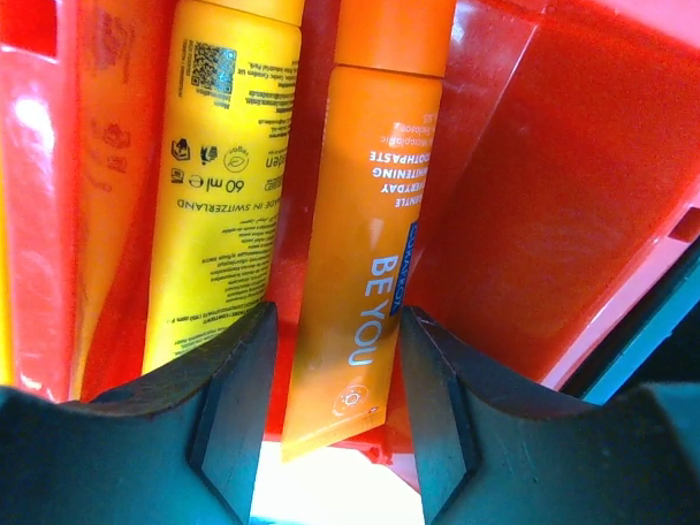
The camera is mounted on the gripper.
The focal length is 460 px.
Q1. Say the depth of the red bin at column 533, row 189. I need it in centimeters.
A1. 12.3

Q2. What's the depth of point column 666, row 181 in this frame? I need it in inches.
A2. 3.5

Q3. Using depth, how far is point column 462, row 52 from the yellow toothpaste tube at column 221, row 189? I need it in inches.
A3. 3.2

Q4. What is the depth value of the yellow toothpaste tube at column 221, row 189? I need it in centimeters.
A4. 11.1

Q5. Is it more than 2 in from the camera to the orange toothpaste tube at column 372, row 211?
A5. yes

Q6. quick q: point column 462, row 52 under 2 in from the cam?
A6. no

